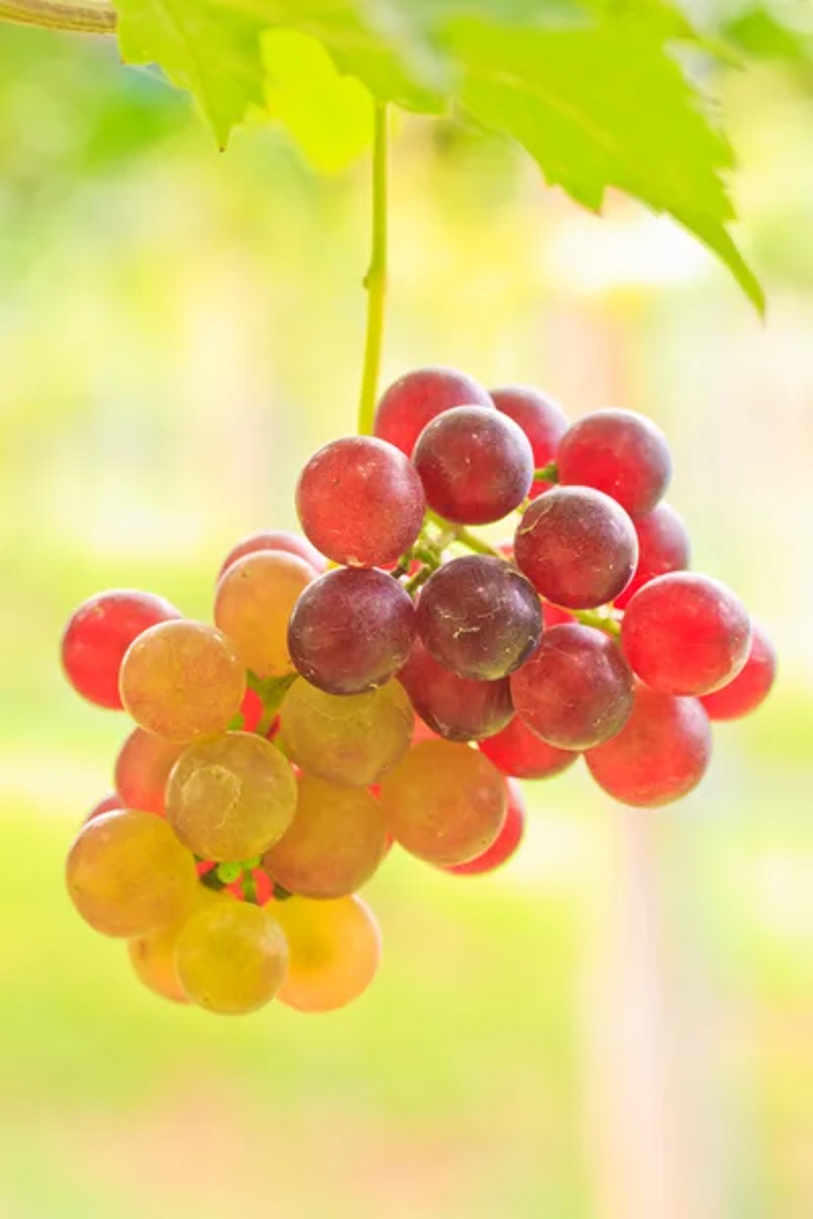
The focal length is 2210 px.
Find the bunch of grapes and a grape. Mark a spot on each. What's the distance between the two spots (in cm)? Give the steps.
Bunch of grapes: pixel (399, 685), depth ≈ 35.9 cm
Grape: pixel (360, 502), depth ≈ 33.7 cm
Offset across the image ≈ 2.9 cm
Depth offset = 35.9 - 33.7 = 2.2 cm
Distance = √(offset across the image² + depth offset²) = √(2.9² + 2.2²) = 3.6 cm
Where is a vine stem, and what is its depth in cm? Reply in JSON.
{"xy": [374, 273], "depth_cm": 38.3}
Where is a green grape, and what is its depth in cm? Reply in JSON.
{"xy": [230, 797], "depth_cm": 34.8}
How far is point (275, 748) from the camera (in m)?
0.36
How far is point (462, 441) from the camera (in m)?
0.35
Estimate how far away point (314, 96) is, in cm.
45.7
